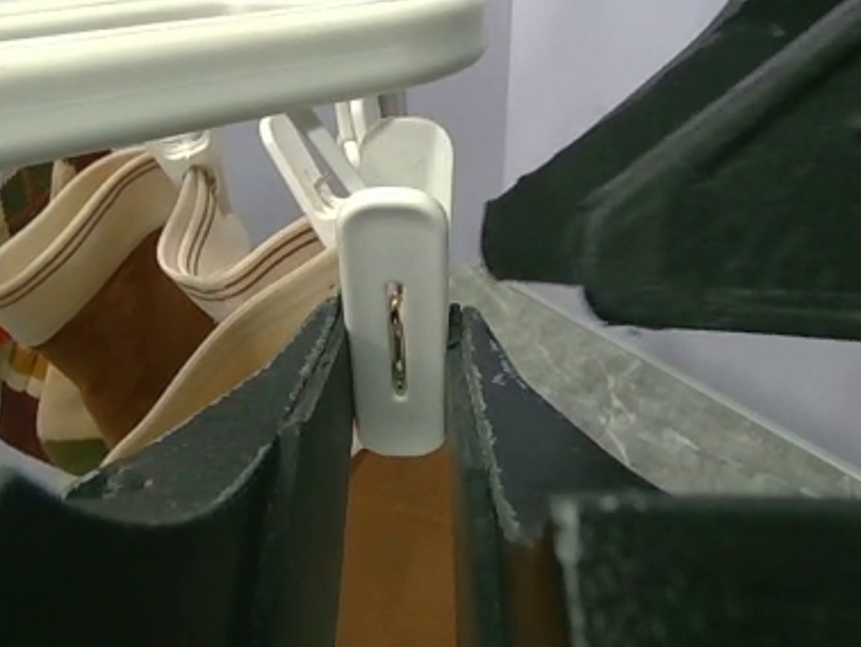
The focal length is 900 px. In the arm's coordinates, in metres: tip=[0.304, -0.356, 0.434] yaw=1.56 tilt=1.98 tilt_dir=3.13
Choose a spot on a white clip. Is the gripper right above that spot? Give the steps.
White clip: pixel (395, 254)
Where the gripper would land: (405, 323)
Error right in the image: about -0.001 m
Error up in the image: about -0.019 m, after correcting for the viewing angle (in raw pixels, the point is above the landing spot)
Image right, in the arm's axes = (cos(yaw), sin(yaw)) = (cos(1.56), sin(1.56)) = (0.011, 1.000)
Image up, in the arm's axes = (-sin(yaw), cos(yaw)) = (-1.000, 0.011)
Move = error right * image right + error up * image up = -0.001 * (0.011, 1.000) + (-0.019) * (-1.000, 0.011) = (0.019, -0.001) m
New position = tip + move = (0.304, -0.356) + (0.019, -0.001) = (0.323, -0.357) m
Distance to move = sqrt(0.019^2 + (-0.001)^2) = 0.019 m
Lined up (within 0.02 m)? 0.019 < 0.02, so yes
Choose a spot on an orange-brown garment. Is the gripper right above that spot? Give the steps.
Orange-brown garment: pixel (399, 623)
Where the gripper would land: (405, 323)
Error right in the image: about -0.004 m
Error up in the image: about 0.033 m, after correcting for the viewing angle (in raw pixels, the point is below the landing spot)
Image right, in the arm's axes = (cos(yaw), sin(yaw)) = (cos(1.56), sin(1.56)) = (0.011, 1.000)
Image up, in the arm's axes = (-sin(yaw), cos(yaw)) = (-1.000, 0.011)
Move = error right * image right + error up * image up = -0.004 * (0.011, 1.000) + 0.033 * (-1.000, 0.011) = (-0.033, -0.004) m
New position = tip + move = (0.304, -0.356) + (-0.033, -0.004) = (0.271, -0.360) m
Distance to move = sqrt((-0.033)^2 + (-0.004)^2) = 0.033 m
Lined up (within 0.02 m)? 0.033 >= 0.02, so no
